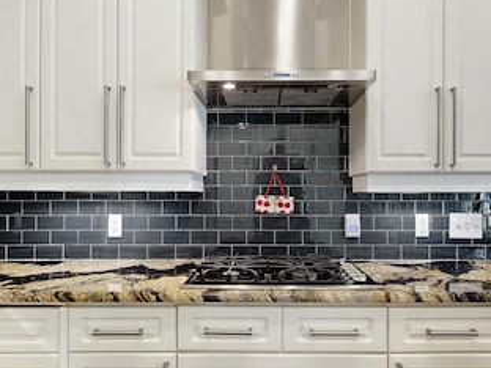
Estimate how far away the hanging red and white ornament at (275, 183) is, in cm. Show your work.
Endpoints: (274, 166), (274, 215)
Real span: about 24.4 cm
Apparent span = 215 - 166 = 49 px
Focal length: about 460 px
Depth = focal length * real span / apparent span = 460 * 24.4 / 49 = 229.1 cm
